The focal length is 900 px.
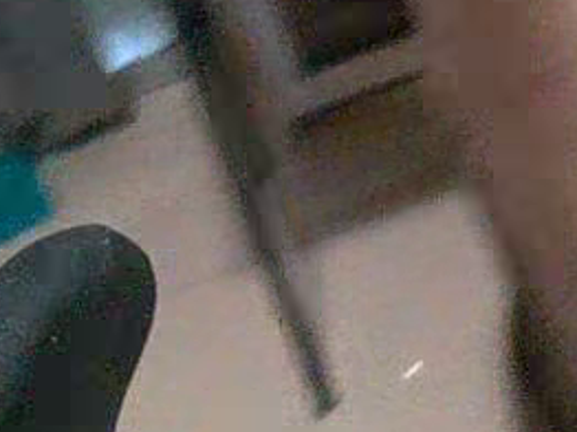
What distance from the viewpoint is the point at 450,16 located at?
503mm

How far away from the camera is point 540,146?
1.441ft

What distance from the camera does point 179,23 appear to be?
835 millimetres

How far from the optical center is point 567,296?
1.388ft

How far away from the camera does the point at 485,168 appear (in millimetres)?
458

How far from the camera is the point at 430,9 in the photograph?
0.520 meters

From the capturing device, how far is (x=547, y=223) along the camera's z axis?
428 mm

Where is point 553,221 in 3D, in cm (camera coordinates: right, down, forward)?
(12.8, 0.3, 42.5)

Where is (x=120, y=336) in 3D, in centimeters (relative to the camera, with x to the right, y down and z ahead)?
(-1.7, 1.2, 9.2)

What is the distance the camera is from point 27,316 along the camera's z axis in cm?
7.7

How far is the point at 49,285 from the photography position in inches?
3.28
